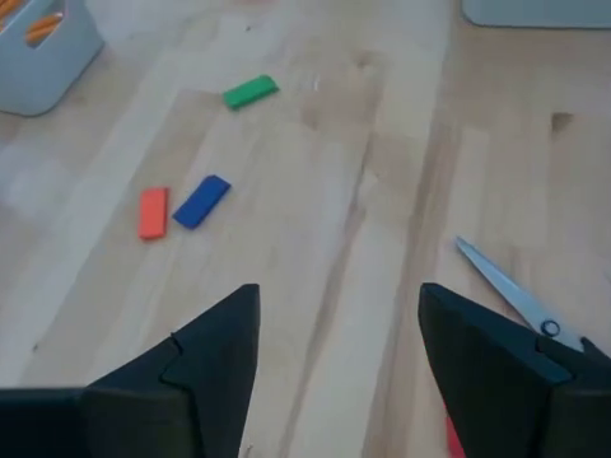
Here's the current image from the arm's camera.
What depth does the camera see the spot at 371,202 at, in inches? Answer in JSON.
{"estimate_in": 12.5}
is the spot at 602,300 further away than 20 inches from cam
Answer in JSON.
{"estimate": false}
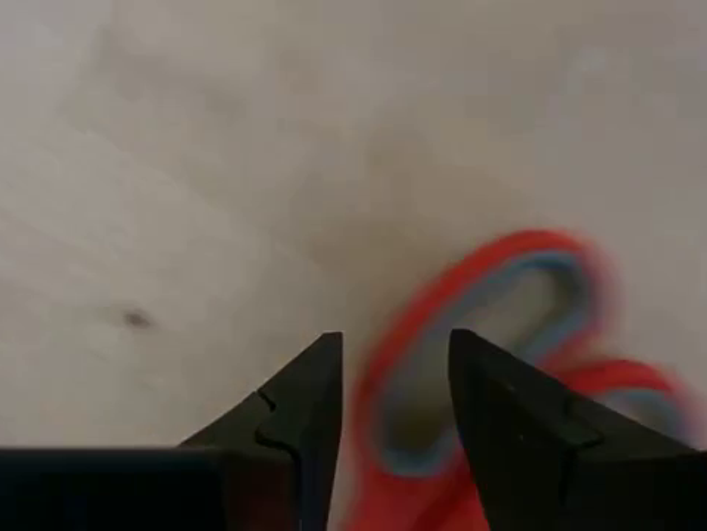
What depth does the camera see the spot at 127,28 at, in inches? Answer in JSON.
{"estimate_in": 4.5}
is the spot at 271,46 further away than 2 inches from cam
Answer in JSON.
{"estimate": true}
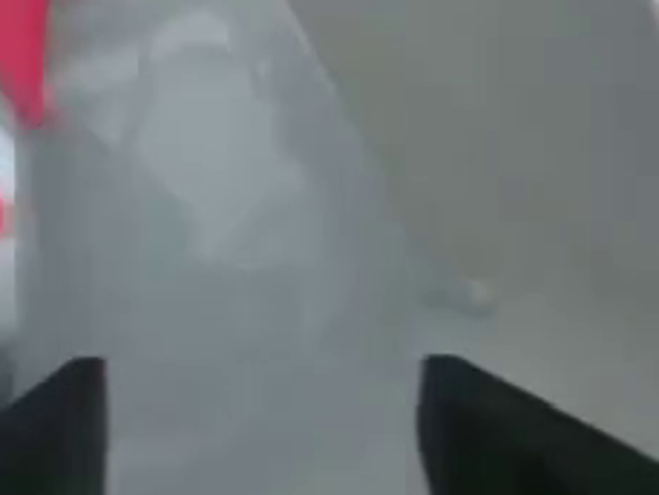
What depth does the camera see the spot at 473,254 at, in inches? Answer in JSON.
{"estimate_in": 6.7}
is the spot at 623,392 further away than 4 inches from cam
Answer in JSON.
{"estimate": true}
